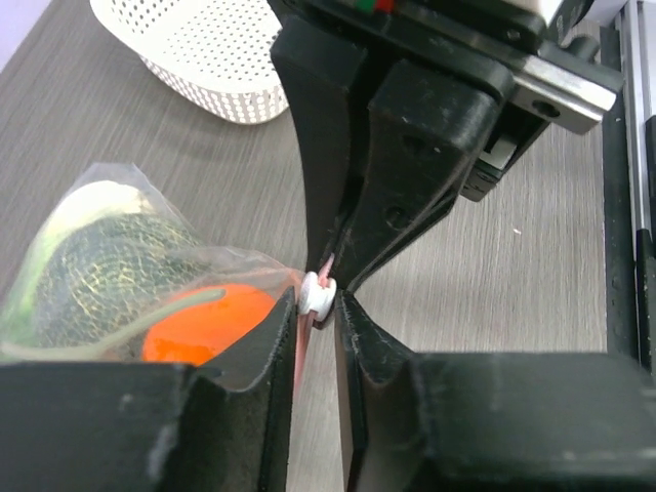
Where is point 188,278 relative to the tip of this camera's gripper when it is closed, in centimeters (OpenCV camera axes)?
(-7.8, -0.1, 8.2)

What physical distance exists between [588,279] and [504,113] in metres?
0.371

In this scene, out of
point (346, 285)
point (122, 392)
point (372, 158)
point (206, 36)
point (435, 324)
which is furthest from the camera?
point (206, 36)

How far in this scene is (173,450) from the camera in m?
0.034

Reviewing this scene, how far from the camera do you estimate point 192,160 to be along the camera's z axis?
0.433 meters

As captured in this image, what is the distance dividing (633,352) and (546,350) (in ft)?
0.270

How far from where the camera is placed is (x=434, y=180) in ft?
0.314

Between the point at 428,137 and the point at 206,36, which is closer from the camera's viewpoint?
the point at 428,137

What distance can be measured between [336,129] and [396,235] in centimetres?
3.7

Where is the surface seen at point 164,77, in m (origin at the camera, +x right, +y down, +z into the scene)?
(-0.171, -0.178, 0.415)

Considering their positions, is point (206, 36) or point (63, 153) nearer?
point (63, 153)

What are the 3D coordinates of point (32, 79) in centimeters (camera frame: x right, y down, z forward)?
(-34.2, -19.5, 45.9)

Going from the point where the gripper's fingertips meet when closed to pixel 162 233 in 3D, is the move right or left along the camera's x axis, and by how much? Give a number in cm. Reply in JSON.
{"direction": "left", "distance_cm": 9.9}

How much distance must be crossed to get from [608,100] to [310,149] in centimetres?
7.2

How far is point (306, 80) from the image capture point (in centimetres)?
9.2

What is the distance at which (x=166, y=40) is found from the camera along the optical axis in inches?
19.08

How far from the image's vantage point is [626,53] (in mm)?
546

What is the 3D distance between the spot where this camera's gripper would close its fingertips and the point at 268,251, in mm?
258

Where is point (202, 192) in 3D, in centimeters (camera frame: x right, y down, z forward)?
(-13.2, -5.9, 41.9)

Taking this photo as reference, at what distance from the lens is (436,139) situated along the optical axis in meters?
0.082

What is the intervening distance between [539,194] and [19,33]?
633 millimetres

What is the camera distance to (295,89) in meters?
0.099

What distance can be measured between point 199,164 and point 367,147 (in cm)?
35.9

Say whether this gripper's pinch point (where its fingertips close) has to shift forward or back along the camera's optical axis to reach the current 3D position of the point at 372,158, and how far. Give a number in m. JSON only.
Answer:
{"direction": "back", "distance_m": 0.047}

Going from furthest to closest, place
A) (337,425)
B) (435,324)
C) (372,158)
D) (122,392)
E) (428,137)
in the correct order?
1. (435,324)
2. (337,425)
3. (372,158)
4. (428,137)
5. (122,392)

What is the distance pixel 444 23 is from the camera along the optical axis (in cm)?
8.4

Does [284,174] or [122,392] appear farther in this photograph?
[284,174]
